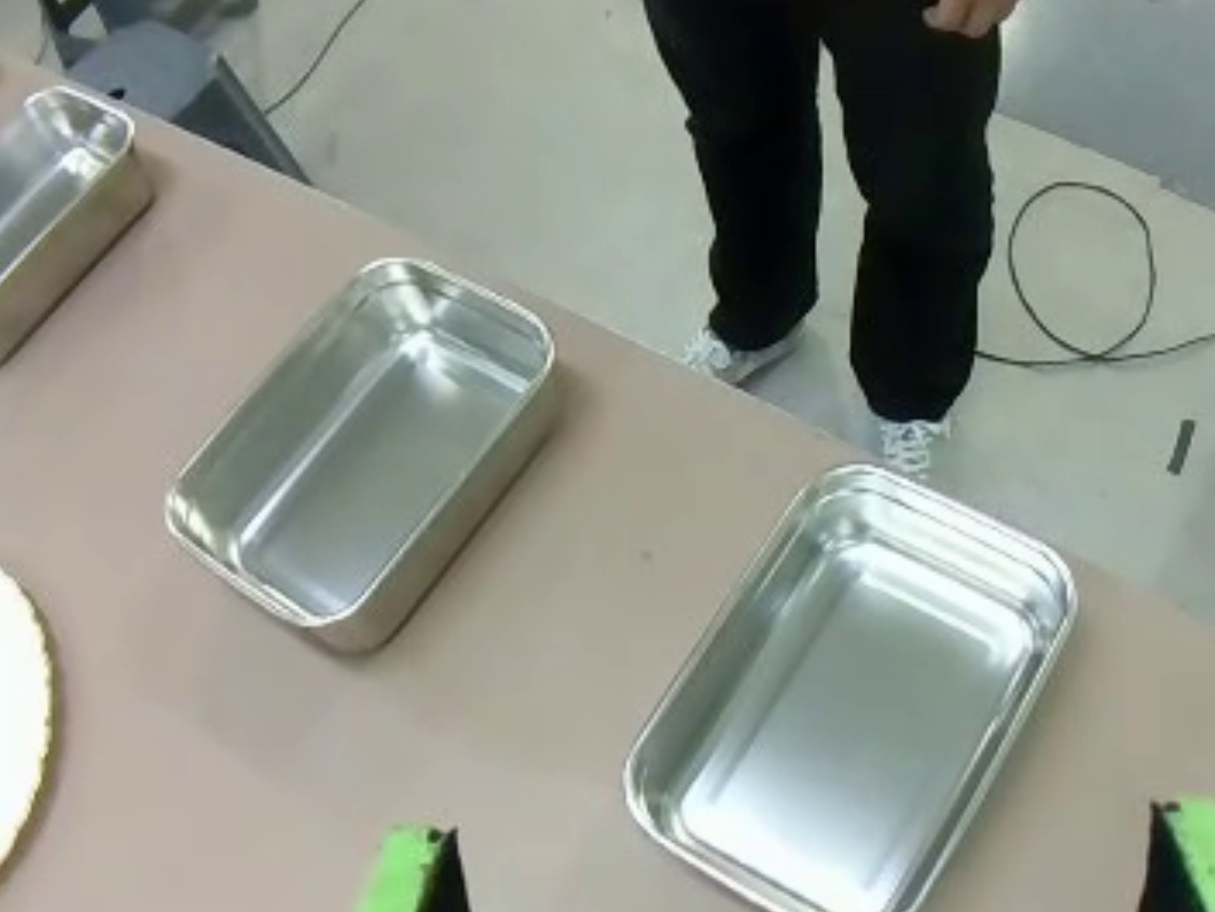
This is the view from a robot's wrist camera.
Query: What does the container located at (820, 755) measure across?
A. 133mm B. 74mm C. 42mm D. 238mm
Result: A
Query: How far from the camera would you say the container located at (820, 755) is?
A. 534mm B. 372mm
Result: A
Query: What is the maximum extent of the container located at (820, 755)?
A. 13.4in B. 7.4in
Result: B
